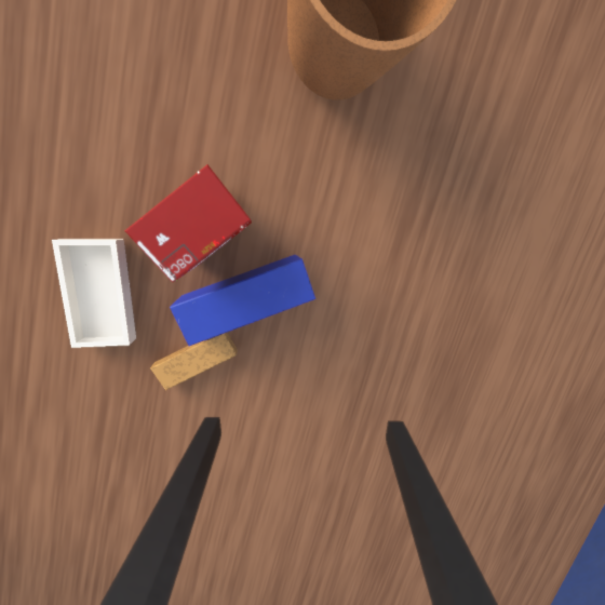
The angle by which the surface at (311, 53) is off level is 84 degrees.
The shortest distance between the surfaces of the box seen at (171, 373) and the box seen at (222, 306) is 6 millimeters.
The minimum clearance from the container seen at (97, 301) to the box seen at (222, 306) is 36 millimeters.
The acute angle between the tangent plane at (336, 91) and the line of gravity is 7 degrees.
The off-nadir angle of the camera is 16 degrees.
